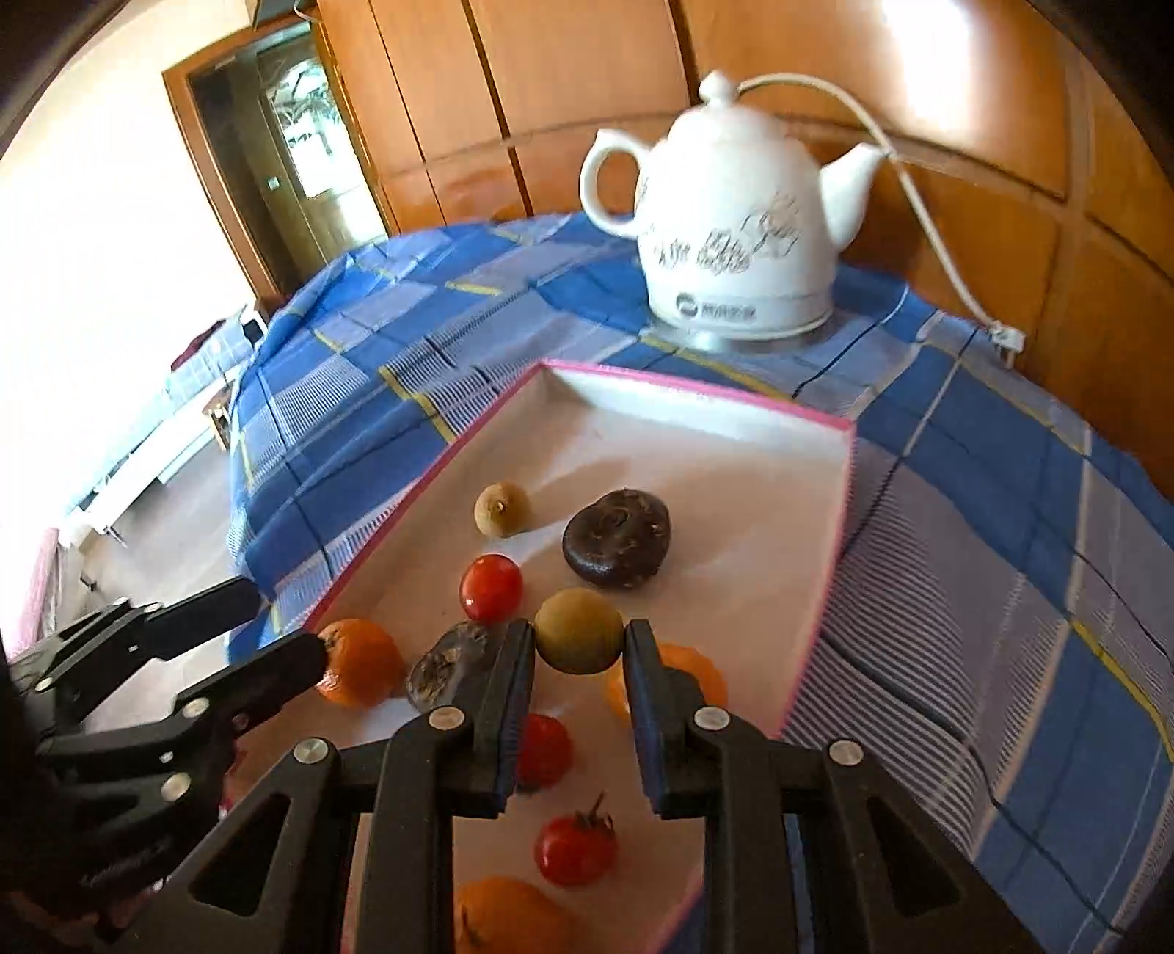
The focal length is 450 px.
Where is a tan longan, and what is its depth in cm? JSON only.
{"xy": [579, 632], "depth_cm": 11.2}
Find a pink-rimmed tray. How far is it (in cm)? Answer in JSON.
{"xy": [822, 595], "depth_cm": 13.9}
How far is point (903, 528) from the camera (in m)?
0.171
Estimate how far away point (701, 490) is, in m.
0.214
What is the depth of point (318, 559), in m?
0.244
